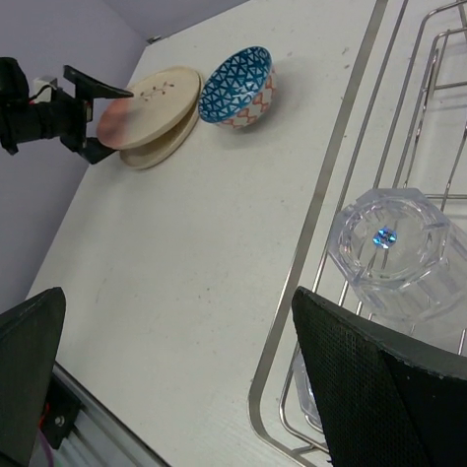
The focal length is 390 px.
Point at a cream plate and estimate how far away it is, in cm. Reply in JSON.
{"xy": [135, 121], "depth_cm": 67.2}
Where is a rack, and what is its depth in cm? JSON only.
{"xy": [424, 149], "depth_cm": 34.0}
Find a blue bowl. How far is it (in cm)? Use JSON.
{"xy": [237, 93], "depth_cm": 54.2}
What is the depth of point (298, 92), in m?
0.467
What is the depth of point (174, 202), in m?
0.543
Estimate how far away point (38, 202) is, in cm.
85.1
